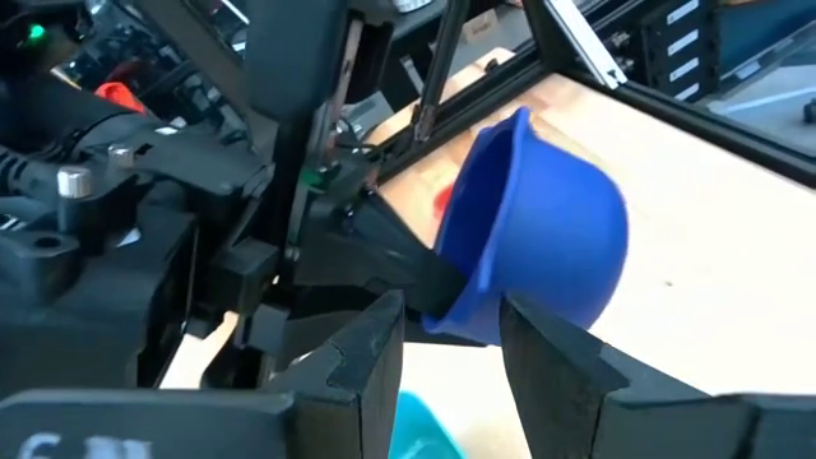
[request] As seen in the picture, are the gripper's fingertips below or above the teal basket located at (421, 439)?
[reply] above
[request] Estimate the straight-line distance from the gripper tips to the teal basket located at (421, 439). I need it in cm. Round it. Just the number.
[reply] 24
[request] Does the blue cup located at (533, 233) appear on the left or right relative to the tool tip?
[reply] right
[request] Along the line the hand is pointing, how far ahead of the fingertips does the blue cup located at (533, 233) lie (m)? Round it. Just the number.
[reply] 0.01
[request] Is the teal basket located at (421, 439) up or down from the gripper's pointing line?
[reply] down
